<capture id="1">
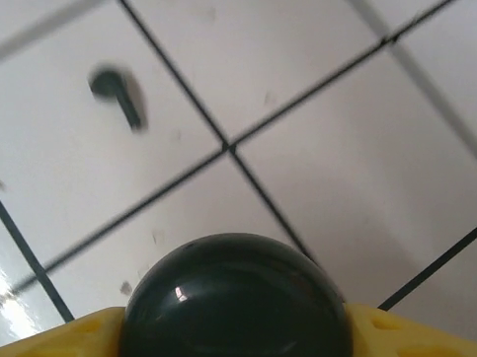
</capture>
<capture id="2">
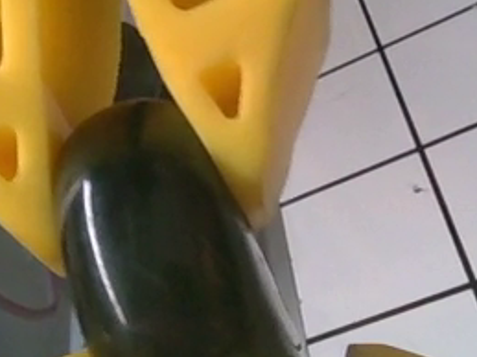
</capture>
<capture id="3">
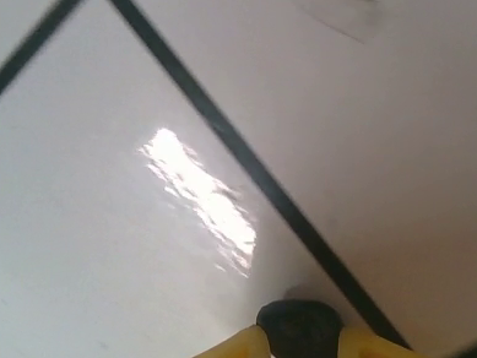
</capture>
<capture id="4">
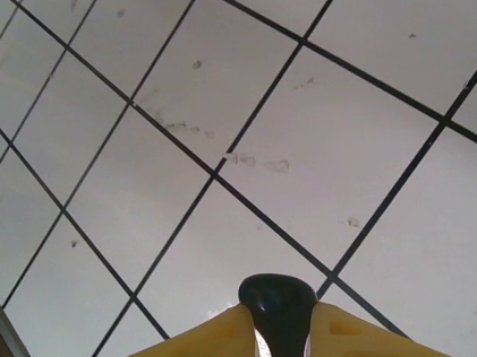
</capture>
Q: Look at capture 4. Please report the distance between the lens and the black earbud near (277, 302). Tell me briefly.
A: Its depth is about 8.9 cm.
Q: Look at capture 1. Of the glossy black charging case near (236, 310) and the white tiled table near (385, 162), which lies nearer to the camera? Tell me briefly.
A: Closer: the glossy black charging case
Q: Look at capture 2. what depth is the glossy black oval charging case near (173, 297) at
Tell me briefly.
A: Roughly 7.0 cm.
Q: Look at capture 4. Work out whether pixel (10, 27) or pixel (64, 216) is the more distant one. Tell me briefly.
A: Pixel (10, 27) is further away.
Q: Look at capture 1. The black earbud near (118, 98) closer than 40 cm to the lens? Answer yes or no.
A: Yes
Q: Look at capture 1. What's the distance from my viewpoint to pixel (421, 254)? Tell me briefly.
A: I'd estimate 18.1 cm.
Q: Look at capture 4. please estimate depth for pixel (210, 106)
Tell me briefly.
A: Pixel (210, 106) sits about 29.9 cm away.
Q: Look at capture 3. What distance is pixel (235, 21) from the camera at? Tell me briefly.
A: Pixel (235, 21) sits about 8.5 cm away.
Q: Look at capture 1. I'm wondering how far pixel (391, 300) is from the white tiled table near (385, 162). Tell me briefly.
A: The distance is about 6.4 cm.
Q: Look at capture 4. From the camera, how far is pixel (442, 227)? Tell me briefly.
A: About 21.2 cm from the camera.
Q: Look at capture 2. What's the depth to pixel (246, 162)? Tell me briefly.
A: The camera is 8.1 cm from pixel (246, 162).
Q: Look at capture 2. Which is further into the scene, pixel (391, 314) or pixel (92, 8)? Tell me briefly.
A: I think pixel (391, 314).
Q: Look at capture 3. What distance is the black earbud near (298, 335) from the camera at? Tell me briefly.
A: It's roughly 9.1 cm from the lens.
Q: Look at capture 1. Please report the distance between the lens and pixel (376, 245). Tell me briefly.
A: Around 18.0 cm.
